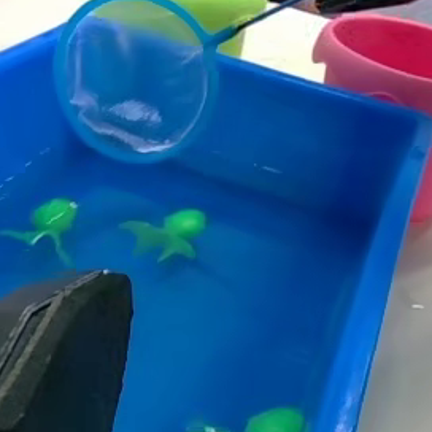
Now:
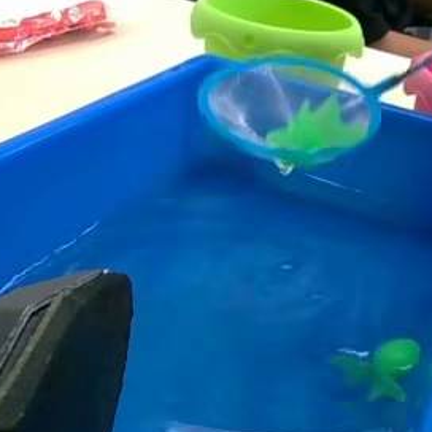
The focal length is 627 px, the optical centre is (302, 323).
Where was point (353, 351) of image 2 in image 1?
moved
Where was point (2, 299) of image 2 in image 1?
on the gripper
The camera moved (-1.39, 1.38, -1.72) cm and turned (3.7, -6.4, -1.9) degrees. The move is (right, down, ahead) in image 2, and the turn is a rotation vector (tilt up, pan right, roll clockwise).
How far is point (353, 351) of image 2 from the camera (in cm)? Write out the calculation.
In image 1: it moved, so can't triangulate
Depth by eye ≈ 26.7 cm
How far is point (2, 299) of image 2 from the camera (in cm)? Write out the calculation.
In image 1: it moves with the camera, so can't triangulate
Depth by eye ≈ 7.3 cm
